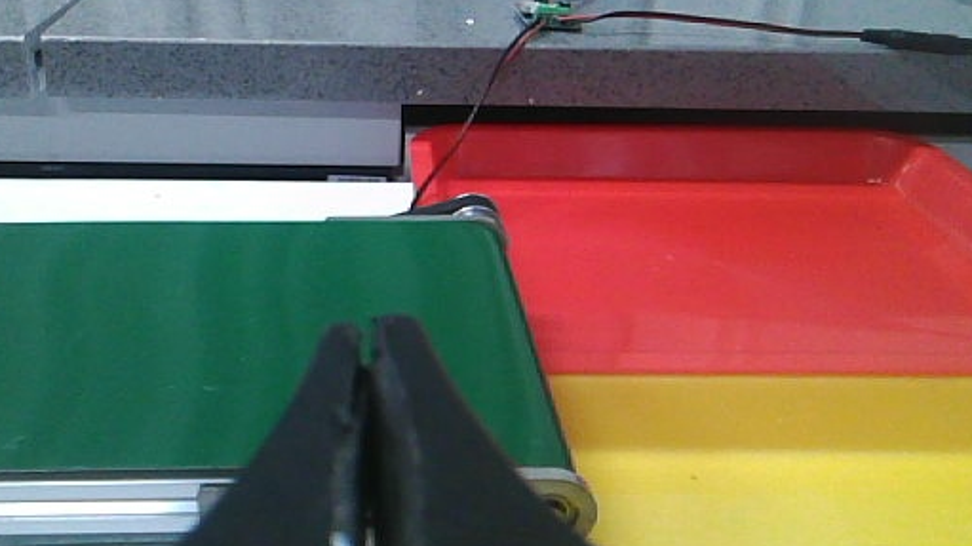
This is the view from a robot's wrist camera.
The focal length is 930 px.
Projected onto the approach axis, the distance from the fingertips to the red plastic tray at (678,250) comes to 0.37 m.
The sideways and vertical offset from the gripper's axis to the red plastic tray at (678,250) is 0.17 m to the right and 0.17 m down.
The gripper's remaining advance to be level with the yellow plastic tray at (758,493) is 0.19 m.
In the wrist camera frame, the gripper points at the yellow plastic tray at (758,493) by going down.
